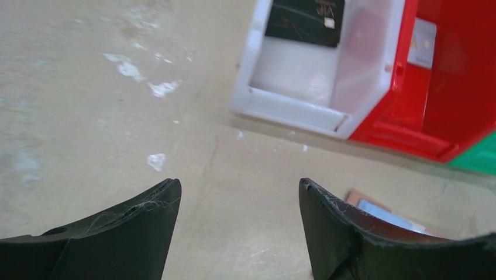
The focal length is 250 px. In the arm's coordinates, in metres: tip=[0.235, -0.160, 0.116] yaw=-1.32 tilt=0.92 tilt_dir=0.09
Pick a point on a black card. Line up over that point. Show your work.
Black card: pixel (304, 20)
Where the gripper would land: (222, 174)
Gap right in the picture ≈ 0.086 m
Gap up in the picture ≈ 0.165 m
Picture right, in the arm's axes = (cos(yaw), sin(yaw)) = (cos(-1.32), sin(-1.32)) = (0.248, -0.969)
Picture up, in the arm's axes = (-sin(yaw), cos(yaw)) = (0.969, 0.248)
Move = gap right × picture right + gap up × picture up = 0.086 × (0.248, -0.969) + 0.165 × (0.969, 0.248) = (0.181, -0.042) m
New position = tip + move = (0.235, -0.160) + (0.181, -0.042) = (0.416, -0.202) m
Length of the move = √(0.181² + (-0.042)²) = 0.186 m
Lined up to begin with (within 0.02 m)? 0.186 ≥ 0.02, so no
